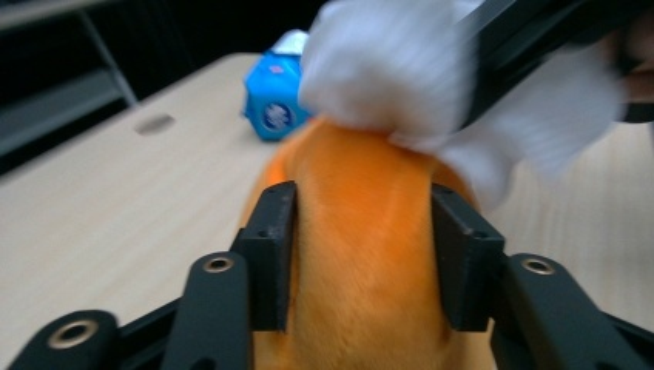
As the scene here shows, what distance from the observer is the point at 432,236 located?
0.087m

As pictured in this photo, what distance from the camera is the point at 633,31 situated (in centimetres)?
9.0

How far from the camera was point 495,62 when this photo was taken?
75 mm

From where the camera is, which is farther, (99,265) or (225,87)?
(225,87)

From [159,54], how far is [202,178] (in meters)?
1.524

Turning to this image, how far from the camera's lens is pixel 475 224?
0.075 metres

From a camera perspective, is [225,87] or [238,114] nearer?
[238,114]

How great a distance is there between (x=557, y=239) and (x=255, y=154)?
0.265 metres

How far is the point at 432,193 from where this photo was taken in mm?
92

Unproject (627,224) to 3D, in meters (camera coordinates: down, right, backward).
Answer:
(0.025, 0.191, -0.212)

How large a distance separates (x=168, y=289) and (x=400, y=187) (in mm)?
203

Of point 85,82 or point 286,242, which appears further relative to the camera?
point 85,82

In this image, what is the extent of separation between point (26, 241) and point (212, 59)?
1.315 metres

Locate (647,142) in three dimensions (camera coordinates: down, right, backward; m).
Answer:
(-0.034, 0.257, -0.267)

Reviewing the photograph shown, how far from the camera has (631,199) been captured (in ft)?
0.742

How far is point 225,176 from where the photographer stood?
0.323 metres

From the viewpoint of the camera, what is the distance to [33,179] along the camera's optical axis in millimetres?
379
